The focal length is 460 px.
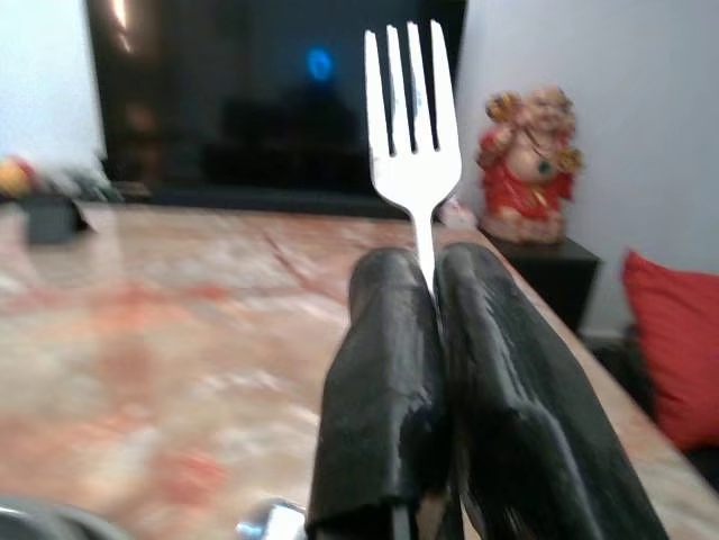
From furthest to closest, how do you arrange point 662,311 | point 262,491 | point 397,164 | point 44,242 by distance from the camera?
point 662,311
point 44,242
point 262,491
point 397,164

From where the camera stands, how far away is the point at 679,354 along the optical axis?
0.821 meters

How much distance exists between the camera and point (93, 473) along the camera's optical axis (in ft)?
0.937

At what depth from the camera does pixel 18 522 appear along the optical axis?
199mm

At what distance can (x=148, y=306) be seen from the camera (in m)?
0.498

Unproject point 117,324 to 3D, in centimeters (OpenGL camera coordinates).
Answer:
(-24.9, -5.7, -45.8)

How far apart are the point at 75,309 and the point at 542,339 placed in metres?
0.536

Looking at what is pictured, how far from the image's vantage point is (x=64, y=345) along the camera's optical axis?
41.7cm

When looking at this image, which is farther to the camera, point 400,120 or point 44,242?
point 44,242

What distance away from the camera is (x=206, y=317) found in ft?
1.583

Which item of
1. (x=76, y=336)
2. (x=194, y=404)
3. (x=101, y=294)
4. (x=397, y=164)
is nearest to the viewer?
(x=397, y=164)

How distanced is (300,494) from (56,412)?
7.88 inches

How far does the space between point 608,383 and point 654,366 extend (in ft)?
1.721

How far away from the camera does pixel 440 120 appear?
123mm

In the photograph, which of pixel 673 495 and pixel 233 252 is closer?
pixel 673 495

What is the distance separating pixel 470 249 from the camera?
0.305ft

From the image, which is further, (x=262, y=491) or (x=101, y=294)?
(x=101, y=294)

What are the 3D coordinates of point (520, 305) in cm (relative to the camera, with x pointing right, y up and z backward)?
(2.6, -0.6, -7.4)

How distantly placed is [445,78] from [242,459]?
27.2cm

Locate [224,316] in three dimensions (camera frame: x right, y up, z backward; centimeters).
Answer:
(-14.7, -5.2, -48.4)

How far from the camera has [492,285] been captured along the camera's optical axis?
0.257 feet

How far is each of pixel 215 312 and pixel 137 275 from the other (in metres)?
0.157

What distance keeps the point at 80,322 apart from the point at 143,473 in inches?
9.42
